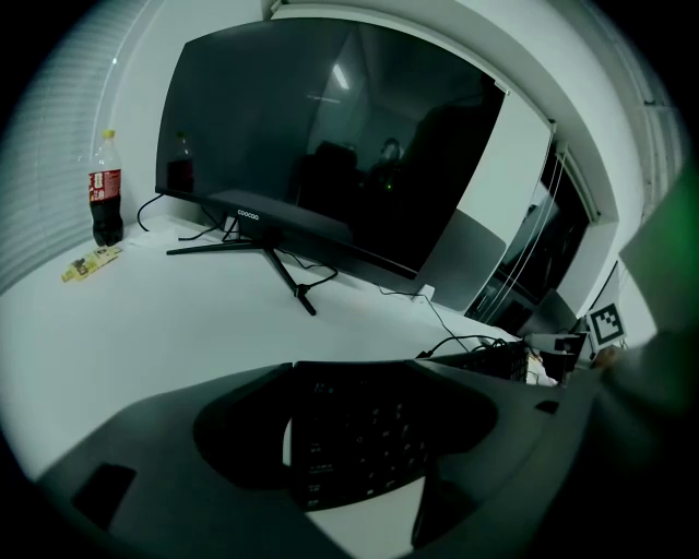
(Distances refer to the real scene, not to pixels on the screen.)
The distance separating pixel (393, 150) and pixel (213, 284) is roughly 13.3 in.
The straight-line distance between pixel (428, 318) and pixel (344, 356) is 10.5 in.
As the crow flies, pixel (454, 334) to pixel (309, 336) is 13.7 in.
